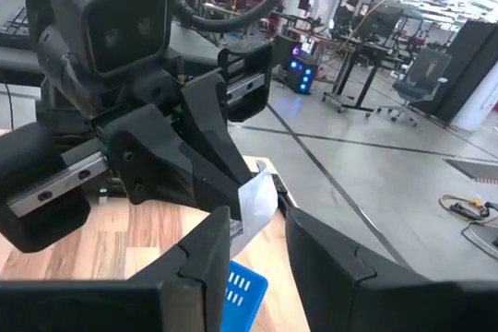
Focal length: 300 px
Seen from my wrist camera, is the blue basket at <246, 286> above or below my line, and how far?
down by 20.0 cm
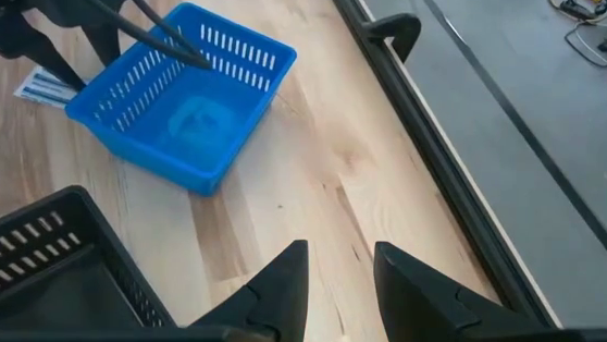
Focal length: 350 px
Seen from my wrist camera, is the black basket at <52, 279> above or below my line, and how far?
down by 8.0 cm
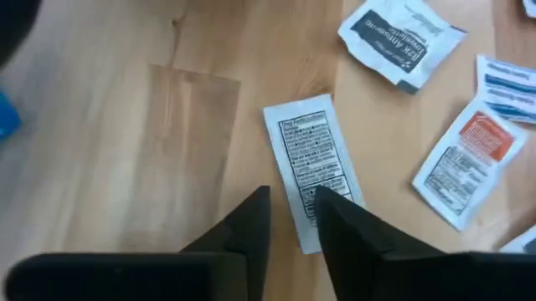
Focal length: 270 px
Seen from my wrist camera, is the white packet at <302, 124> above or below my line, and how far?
up by 2.6 cm
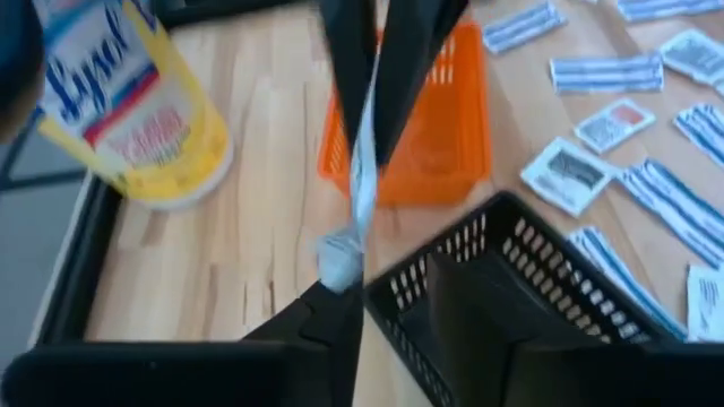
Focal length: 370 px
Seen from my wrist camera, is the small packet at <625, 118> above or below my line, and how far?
up by 2.2 cm
